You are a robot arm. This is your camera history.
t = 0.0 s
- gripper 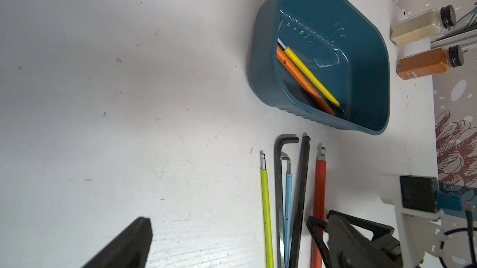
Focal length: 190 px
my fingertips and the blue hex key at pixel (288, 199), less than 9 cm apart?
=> No.
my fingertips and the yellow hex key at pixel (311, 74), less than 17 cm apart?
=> No.
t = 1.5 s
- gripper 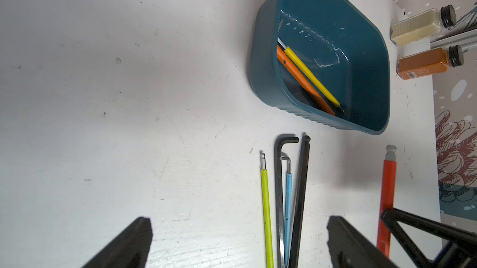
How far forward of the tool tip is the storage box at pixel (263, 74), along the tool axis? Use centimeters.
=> In the gripper's forward direction, the gap from the tips to the storage box at pixel (263, 74) measures 14.7 cm.
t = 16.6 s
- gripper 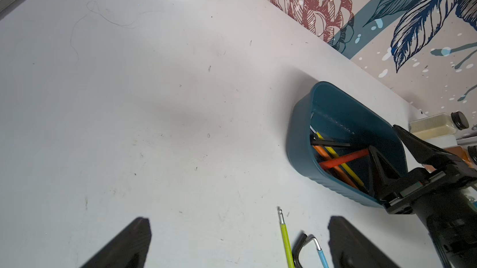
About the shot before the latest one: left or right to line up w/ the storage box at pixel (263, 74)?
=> Relative to my fingers, the storage box at pixel (263, 74) is on my right.
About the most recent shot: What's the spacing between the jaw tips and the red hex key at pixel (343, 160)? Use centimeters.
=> Measured from the fingertips, the red hex key at pixel (343, 160) is 32.7 cm away.
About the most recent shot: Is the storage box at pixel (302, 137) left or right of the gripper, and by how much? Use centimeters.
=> Taken left-right from the claw, the storage box at pixel (302, 137) is located 9.6 cm right.
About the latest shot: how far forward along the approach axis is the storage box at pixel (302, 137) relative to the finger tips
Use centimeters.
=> Looking down the gripper's axis, the fingertips are behind the storage box at pixel (302, 137) by 19.0 cm.
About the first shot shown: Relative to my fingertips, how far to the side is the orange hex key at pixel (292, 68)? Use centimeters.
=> Centering the tool tip on the orange hex key at pixel (292, 68) calls for a sideways translation of 7.3 cm right.
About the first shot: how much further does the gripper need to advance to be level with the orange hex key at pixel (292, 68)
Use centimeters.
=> Along the gripper's pointing direction, the orange hex key at pixel (292, 68) lies ahead of the fingertips by 20.9 cm.
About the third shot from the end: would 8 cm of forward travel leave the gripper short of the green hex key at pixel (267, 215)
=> Yes.
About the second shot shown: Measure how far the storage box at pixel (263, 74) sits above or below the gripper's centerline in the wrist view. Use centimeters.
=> Viewed through the wrist-mounted camera, the storage box at pixel (263, 74) is displaced vertically from the gripper's boresight by 2.8 cm up.
